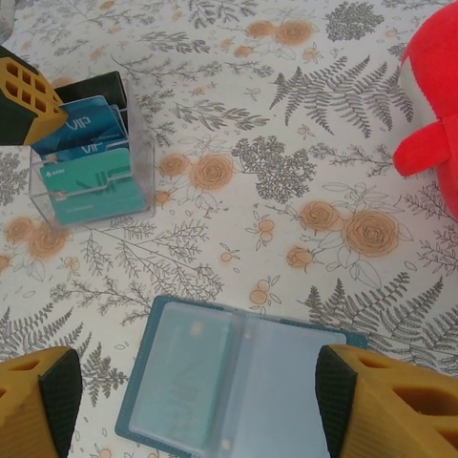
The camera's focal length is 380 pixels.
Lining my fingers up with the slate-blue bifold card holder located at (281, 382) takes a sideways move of 5.6 cm to the right.
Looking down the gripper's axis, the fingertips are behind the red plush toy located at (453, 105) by 18.7 cm.
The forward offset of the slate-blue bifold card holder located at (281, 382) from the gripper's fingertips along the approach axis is 10.9 cm.
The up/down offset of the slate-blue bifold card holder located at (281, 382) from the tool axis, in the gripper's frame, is 12.9 cm down.
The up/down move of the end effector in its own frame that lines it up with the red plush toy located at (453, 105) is 3.6 cm up.
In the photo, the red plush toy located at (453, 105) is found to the right of the gripper.
